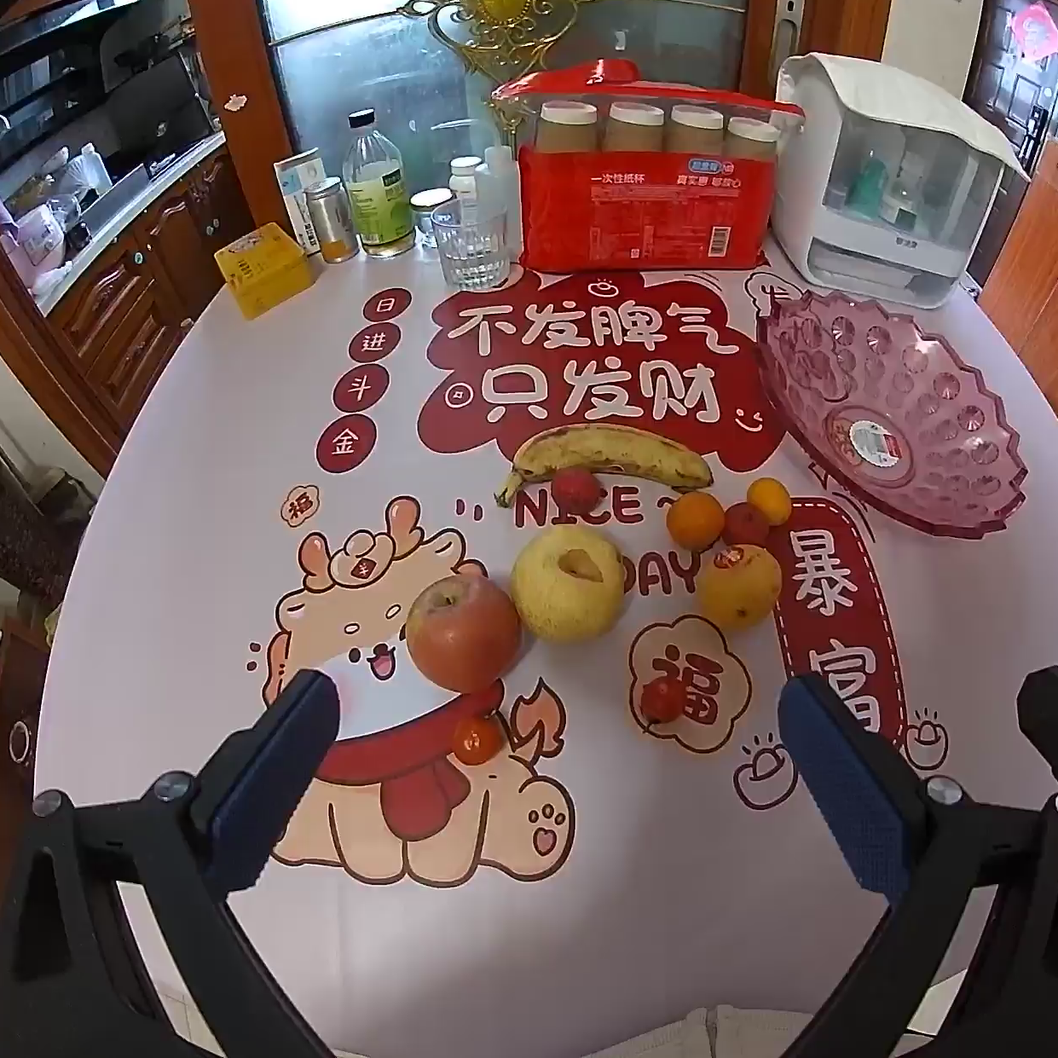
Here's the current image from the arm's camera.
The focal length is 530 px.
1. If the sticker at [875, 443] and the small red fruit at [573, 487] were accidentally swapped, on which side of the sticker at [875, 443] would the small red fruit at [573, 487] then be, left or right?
right
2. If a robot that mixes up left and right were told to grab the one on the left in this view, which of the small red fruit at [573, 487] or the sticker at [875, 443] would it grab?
the sticker
